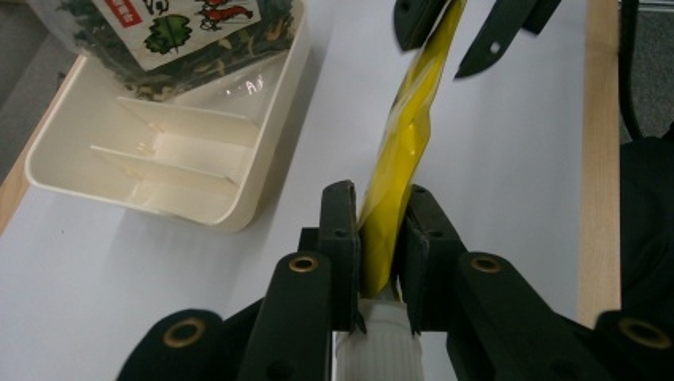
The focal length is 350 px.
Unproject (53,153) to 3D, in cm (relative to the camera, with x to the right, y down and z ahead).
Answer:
(-20.6, -2.7, 24.7)

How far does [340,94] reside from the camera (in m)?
0.324

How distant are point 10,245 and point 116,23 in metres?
0.249

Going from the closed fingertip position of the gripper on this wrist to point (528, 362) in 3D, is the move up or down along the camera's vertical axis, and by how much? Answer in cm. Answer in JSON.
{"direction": "down", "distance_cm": 1.7}

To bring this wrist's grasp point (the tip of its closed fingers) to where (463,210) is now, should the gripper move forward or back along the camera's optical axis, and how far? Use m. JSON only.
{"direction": "forward", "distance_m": 0.158}

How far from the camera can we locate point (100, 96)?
0.905ft

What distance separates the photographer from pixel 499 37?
10.4cm

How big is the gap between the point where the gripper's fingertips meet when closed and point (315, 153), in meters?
0.200

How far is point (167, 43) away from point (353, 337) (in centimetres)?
26.2

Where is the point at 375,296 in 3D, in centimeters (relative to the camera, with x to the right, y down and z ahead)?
(0.9, 2.6, 8.5)

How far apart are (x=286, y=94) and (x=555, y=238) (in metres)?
0.244

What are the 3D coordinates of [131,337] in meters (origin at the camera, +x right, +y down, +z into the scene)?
(-0.167, 0.119, 0.276)

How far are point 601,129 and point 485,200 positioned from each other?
0.113 meters

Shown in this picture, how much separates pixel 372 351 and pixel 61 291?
13.45 inches

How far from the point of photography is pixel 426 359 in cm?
24.1

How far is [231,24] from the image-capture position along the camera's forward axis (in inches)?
10.62

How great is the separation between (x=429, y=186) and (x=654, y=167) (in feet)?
0.797

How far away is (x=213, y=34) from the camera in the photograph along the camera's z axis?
0.268m

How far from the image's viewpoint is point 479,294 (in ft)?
0.209

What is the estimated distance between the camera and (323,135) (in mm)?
312

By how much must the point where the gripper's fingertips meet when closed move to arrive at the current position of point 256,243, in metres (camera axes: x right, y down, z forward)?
(-0.077, 0.037, 0.174)

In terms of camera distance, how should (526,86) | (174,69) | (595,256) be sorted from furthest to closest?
(526,86)
(174,69)
(595,256)

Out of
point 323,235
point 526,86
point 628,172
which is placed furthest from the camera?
point 628,172

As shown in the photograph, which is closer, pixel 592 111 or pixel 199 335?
pixel 199 335

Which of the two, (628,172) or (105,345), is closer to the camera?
(105,345)

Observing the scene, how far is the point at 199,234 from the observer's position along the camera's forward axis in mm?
298

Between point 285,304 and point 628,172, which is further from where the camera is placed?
point 628,172
